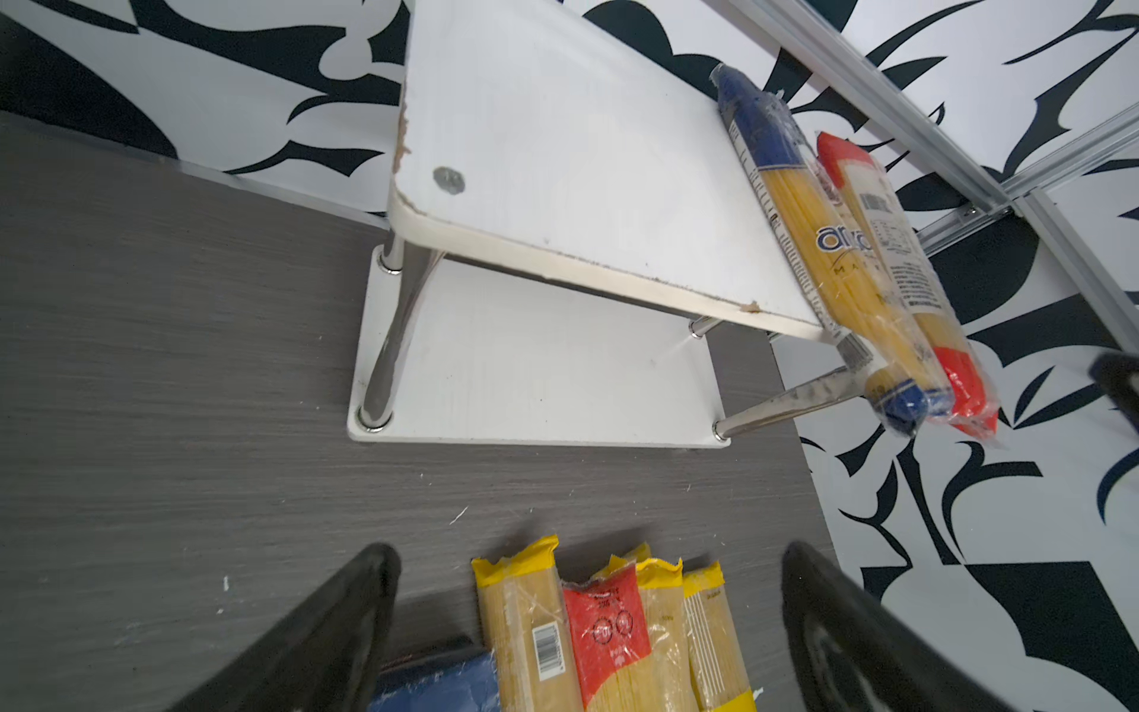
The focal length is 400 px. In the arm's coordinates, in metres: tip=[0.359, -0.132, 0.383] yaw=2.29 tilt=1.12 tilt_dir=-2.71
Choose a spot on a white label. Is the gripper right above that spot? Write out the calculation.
White label: at (547, 641)
Going straight down, the gripper lands at: (379, 603)
Error right in the picture ≈ 0.148 m
Error up in the picture ≈ -0.028 m
Picture right, in the arm's axes = (cos(yaw), sin(yaw)) = (cos(2.29), sin(2.29)) = (-0.659, 0.752)
Picture up, in the arm's axes = (-sin(yaw), cos(yaw)) = (-0.752, -0.659)
Move = error right * picture right + error up * picture up = 0.148 * (-0.659, 0.752) + (-0.028) * (-0.752, -0.659) = (-0.076, 0.130) m
Target = tip + move = (0.359, -0.132) + (-0.076, 0.130) = (0.283, -0.002) m
Distance to move = sqrt((-0.076)^2 + 0.130^2) = 0.151 m
Lined up (within 0.02 m)? 0.151 >= 0.02, so no
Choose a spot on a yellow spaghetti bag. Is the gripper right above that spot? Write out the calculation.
Yellow spaghetti bag: at (519, 587)
Going straight down, the gripper lands at: (379, 603)
Error right in the picture ≈ 0.119 m
Error up in the picture ≈ 0.013 m
Picture right, in the arm's axes = (cos(yaw), sin(yaw)) = (cos(2.29), sin(2.29)) = (-0.659, 0.752)
Picture up, in the arm's axes = (-sin(yaw), cos(yaw)) = (-0.752, -0.659)
Move = error right * picture right + error up * picture up = 0.119 * (-0.659, 0.752) + 0.013 * (-0.752, -0.659) = (-0.088, 0.081) m
Target = tip + move = (0.359, -0.132) + (-0.088, 0.081) = (0.271, -0.051) m
Distance to move = sqrt((-0.088)^2 + 0.081^2) = 0.120 m
Lined up (within 0.02 m)? 0.120 >= 0.02, so no
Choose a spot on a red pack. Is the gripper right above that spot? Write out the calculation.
Red pack: at (603, 606)
Going straight down, the gripper lands at: (379, 603)
Error right in the picture ≈ 0.204 m
Error up in the picture ≈ -0.002 m
Picture right, in the arm's axes = (cos(yaw), sin(yaw)) = (cos(2.29), sin(2.29)) = (-0.659, 0.752)
Picture up, in the arm's axes = (-sin(yaw), cos(yaw)) = (-0.752, -0.659)
Move = error right * picture right + error up * picture up = 0.204 * (-0.659, 0.752) + (-0.002) * (-0.752, -0.659) = (-0.133, 0.155) m
Target = tip + move = (0.359, -0.132) + (-0.133, 0.155) = (0.226, 0.023) m
Distance to move = sqrt((-0.133)^2 + 0.155^2) = 0.204 m
Lined up (within 0.02 m)? 0.204 >= 0.02, so no
